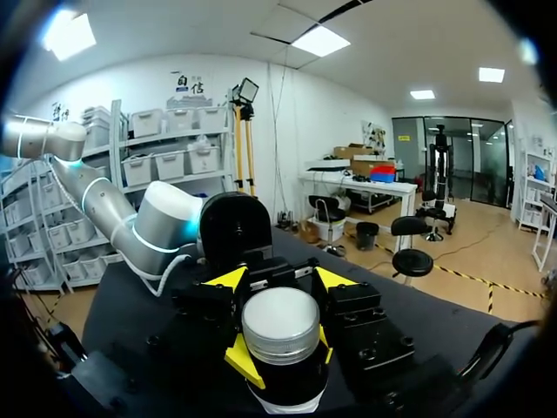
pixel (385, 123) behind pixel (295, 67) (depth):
191 cm
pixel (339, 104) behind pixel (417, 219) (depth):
202 cm
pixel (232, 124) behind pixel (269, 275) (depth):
146 cm
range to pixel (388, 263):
156 cm
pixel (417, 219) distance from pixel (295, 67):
280 cm
